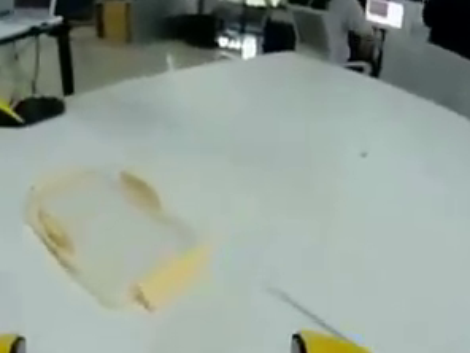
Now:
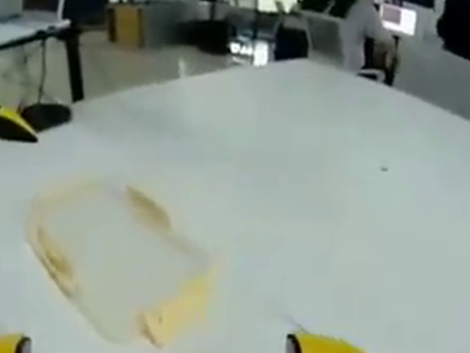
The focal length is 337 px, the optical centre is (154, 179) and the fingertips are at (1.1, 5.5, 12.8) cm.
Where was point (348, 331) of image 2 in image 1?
[336, 309]
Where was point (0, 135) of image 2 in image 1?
out of view
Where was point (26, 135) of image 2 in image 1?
[12, 122]
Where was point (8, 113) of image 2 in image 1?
out of view
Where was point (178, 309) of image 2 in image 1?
[169, 278]
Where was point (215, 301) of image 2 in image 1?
[204, 272]
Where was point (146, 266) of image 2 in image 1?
[140, 241]
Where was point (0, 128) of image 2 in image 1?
out of view
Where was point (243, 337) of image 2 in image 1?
[233, 305]
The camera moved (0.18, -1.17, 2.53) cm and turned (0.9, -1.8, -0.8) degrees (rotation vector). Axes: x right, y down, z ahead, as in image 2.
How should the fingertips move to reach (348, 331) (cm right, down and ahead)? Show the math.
In image 1: (336, 309)
Lens distortion: too large to triangulate
Depth by eye ≈ 20.6 cm
Right of the camera ≈ 14.7 cm
Down from the camera ≈ 11.5 cm
From the fingertips = (right, down, depth) - fingertips = (14.7, 11.5, 20.6) - (1.1, 5.5, 12.8) = (13.6, 6.0, 7.8) cm
Would closing now pinch that exact spot? no
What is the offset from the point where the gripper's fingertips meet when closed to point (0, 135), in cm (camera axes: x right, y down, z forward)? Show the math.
In image 1: out of view, so can't triangulate
Depth by eye ≈ 29.1 cm
Right of the camera ≈ -14.4 cm
Down from the camera ≈ -4.1 cm
From the fingertips = (right, down, depth) - fingertips = (-14.4, -4.1, 29.1) - (1.1, 5.5, 12.8) = (-15.5, -9.6, 16.3) cm
Would closing now pinch that exact spot? no
